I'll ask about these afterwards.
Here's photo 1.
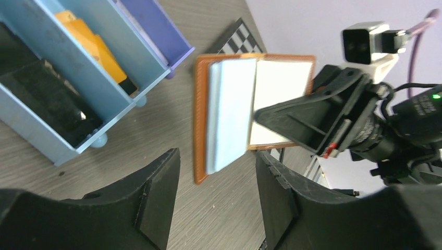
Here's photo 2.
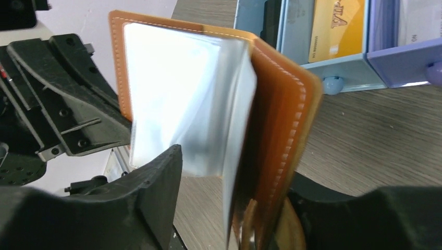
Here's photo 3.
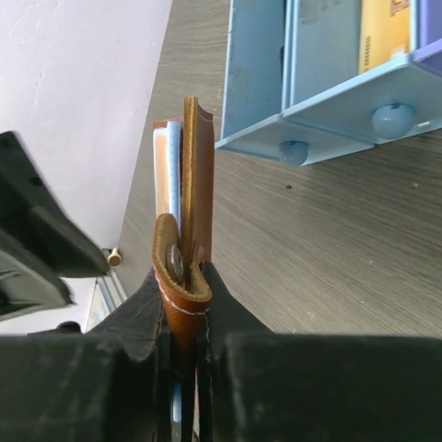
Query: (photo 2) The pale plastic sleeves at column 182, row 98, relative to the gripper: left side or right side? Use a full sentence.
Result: The pale plastic sleeves at column 182, row 98 are positioned to the gripper's left.
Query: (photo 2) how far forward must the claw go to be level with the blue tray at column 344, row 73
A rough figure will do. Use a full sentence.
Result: Along the tool axis, the blue tray at column 344, row 73 sits beyond the tool tip by 3 inches.
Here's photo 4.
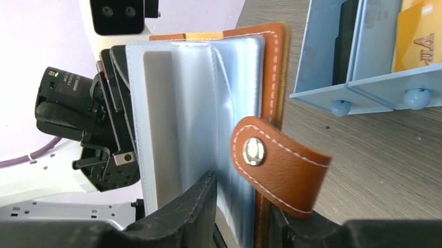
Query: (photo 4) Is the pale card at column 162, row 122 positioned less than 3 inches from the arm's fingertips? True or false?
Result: True.
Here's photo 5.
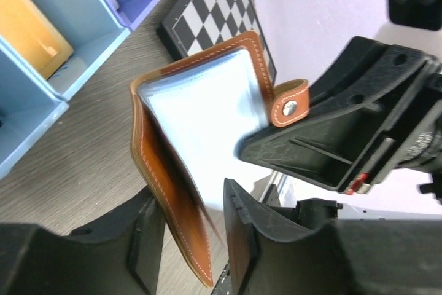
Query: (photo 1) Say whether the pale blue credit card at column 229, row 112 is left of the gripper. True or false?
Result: False.
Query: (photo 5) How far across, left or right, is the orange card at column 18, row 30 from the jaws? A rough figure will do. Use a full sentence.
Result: The TCP must translate sideways to align with the orange card at column 18, row 30, by 4 inches left.
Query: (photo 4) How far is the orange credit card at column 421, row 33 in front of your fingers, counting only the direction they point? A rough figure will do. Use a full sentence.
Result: Depth-wise, along the approach, the orange credit card at column 421, row 33 lies in front of the fingers by 6 inches.
